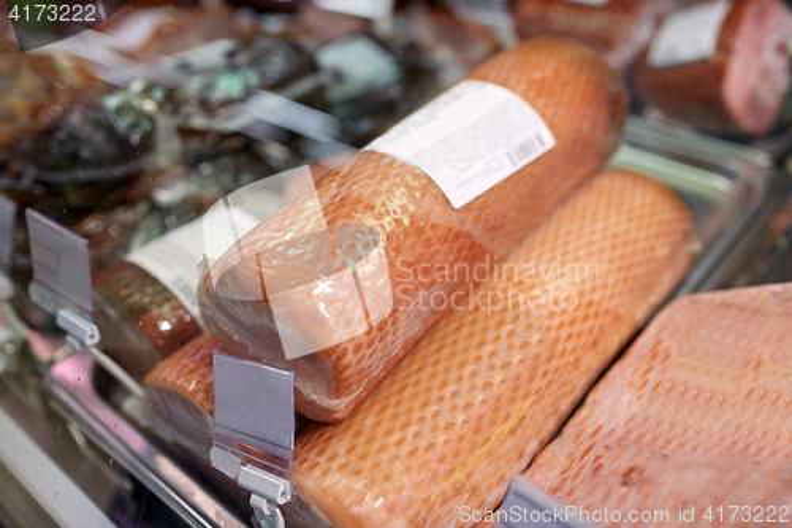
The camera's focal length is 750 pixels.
**Checking: how far is the white price label at (469, 138) from my camera right now (cm)? Digits only.**
43.1

**Estimate the white price label at (469, 138)'s real width, not how big it looks in the image. Give it in cm. Digits only.**
6.7

